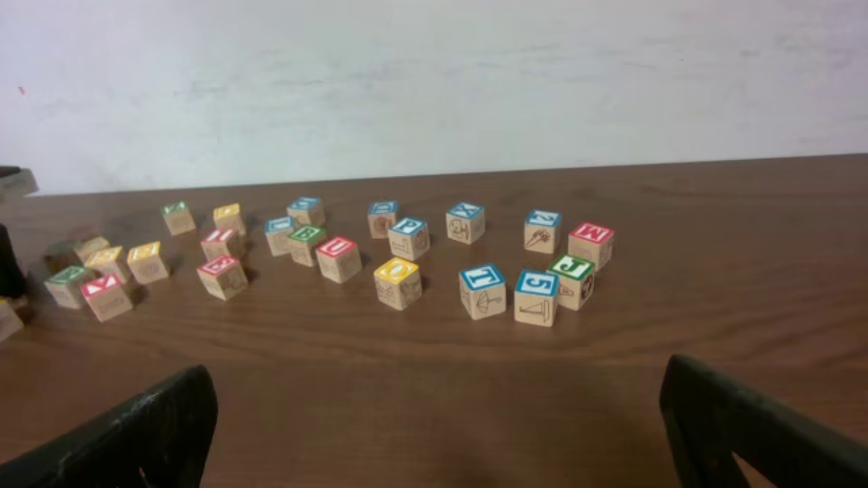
To get my fingers lined up with the red-faced cube near <339, 258>, which way and how far do I move sideways in m? Roughly is fine.
left 0.09 m
How far ahead of your fingertips is the red-faced cube near <339, 258>, counting only the way the gripper faces in m? Roughly is fine.
0.30 m
